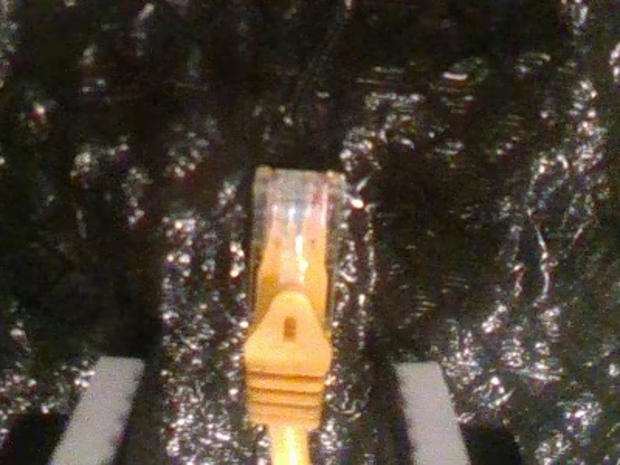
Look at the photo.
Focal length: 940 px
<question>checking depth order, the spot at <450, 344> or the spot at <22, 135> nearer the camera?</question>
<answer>spot at <22, 135></answer>
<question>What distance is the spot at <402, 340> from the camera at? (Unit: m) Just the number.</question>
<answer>0.149</answer>
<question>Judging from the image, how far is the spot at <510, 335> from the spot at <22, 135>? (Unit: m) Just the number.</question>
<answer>0.081</answer>
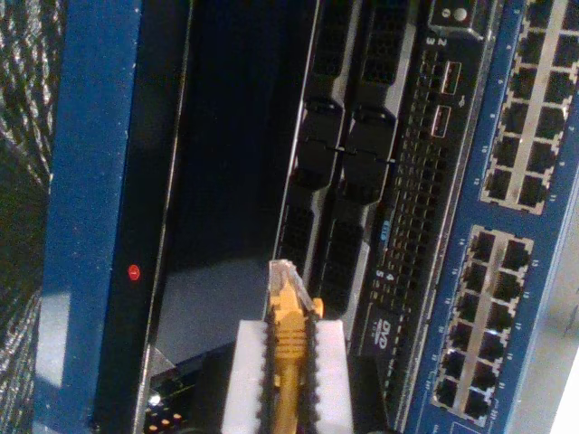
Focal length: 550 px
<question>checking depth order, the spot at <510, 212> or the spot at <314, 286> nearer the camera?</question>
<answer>spot at <510, 212></answer>
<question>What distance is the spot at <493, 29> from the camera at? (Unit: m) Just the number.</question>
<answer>0.240</answer>
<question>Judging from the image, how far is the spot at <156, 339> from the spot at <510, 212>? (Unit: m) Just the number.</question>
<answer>0.271</answer>
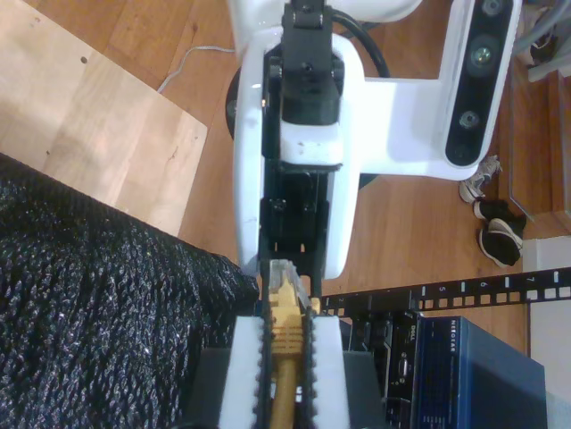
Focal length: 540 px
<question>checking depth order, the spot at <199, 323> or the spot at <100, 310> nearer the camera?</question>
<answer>spot at <100, 310></answer>
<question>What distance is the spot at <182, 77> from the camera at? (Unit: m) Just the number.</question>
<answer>1.694</answer>
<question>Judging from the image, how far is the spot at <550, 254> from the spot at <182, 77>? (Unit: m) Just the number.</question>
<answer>2.413</answer>
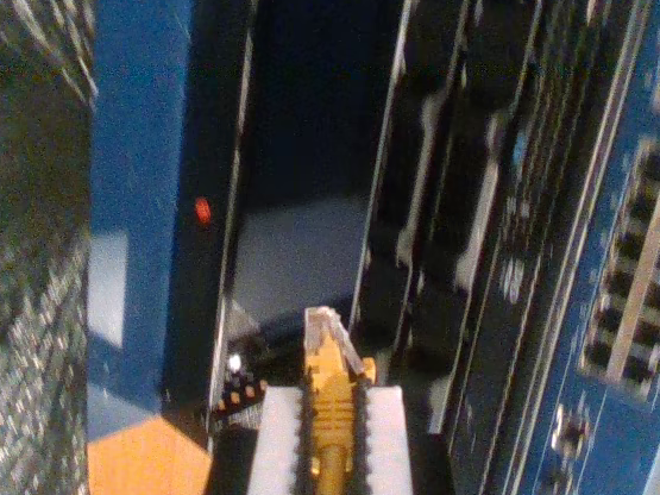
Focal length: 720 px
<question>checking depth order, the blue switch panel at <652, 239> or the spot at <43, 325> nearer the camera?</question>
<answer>blue switch panel at <652, 239></answer>
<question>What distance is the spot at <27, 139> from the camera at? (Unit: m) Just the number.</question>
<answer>0.307</answer>
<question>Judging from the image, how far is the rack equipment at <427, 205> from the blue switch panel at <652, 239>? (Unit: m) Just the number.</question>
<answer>0.081</answer>
